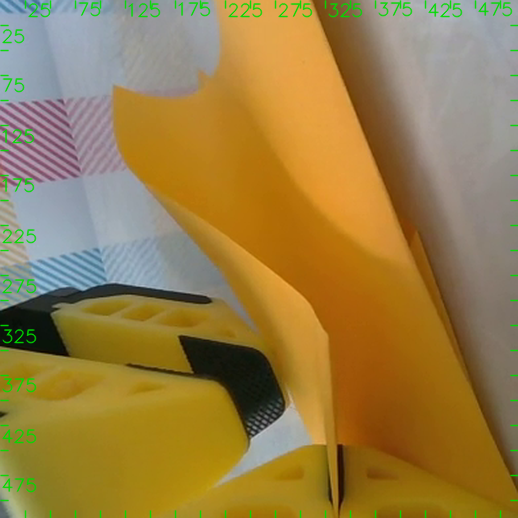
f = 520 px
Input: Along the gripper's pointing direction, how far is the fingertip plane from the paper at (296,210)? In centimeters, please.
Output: 2 cm
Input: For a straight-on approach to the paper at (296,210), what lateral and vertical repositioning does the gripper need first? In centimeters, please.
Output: left by 1 cm, up by 4 cm
